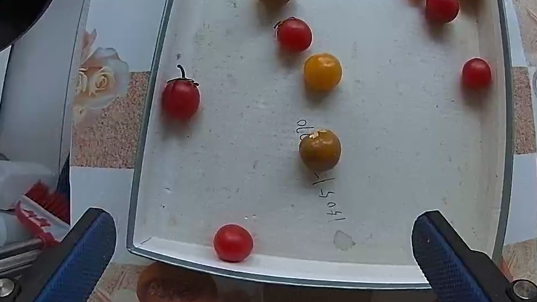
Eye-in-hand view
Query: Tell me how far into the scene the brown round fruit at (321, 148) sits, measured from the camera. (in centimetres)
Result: around 18.8 cm
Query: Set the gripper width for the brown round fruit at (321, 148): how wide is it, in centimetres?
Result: around 2.3 cm
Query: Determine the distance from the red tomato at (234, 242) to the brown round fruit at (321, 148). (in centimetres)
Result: around 6.9 cm
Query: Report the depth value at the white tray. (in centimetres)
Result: around 20.4 cm
